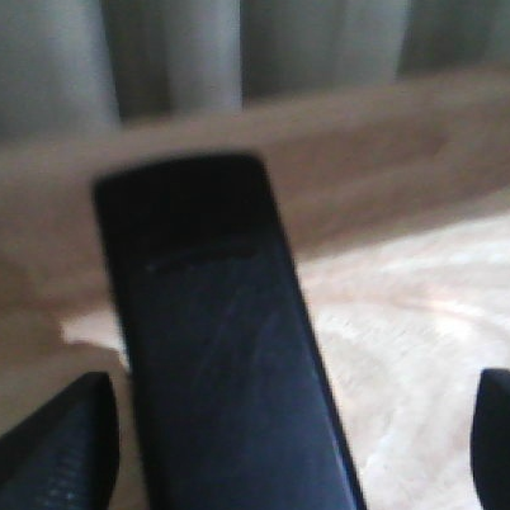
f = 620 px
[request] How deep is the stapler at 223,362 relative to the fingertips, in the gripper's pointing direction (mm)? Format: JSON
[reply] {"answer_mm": 9}
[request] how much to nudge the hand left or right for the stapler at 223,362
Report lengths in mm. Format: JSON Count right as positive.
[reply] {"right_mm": -15}
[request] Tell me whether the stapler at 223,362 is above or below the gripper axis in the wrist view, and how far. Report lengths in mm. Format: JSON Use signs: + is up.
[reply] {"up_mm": 5}
